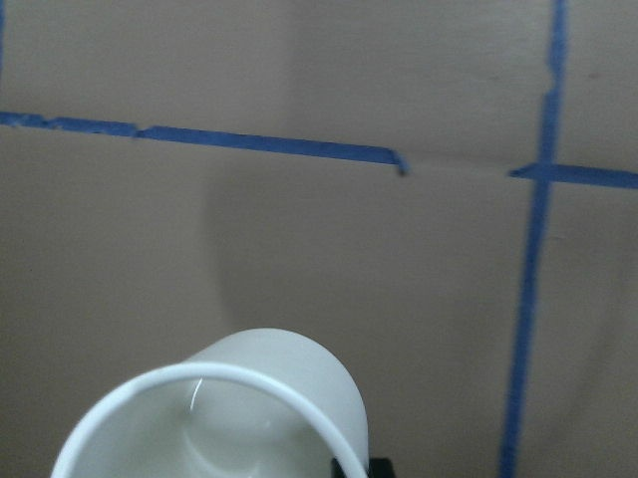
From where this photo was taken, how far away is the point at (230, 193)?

12.2 inches

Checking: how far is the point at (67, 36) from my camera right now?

13.2 inches

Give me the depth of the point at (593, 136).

10.4 inches

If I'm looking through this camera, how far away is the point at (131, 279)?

12.9 inches

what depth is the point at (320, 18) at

11.7 inches

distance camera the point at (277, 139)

11.9 inches

